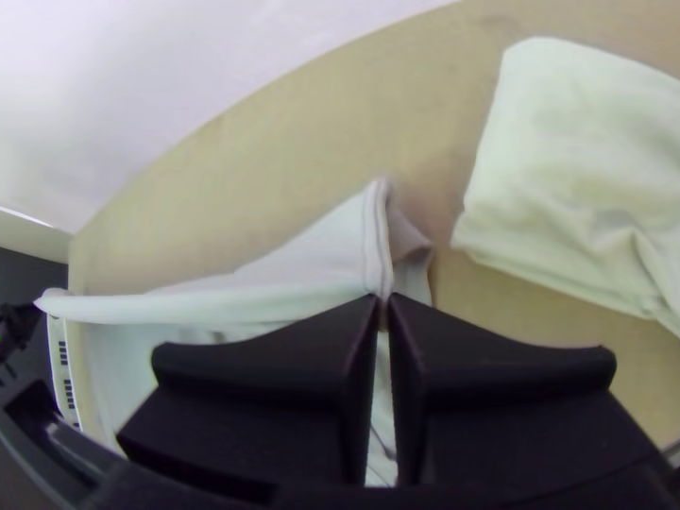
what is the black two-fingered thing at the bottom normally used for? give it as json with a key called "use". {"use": "gripping and picking things up"}
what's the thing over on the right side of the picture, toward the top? it's a pale, cream-coloured piece of fabric.
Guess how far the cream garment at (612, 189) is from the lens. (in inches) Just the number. 4.3
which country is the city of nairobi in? kenya
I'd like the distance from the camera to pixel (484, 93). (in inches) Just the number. 7.4
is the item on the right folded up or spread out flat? folded up
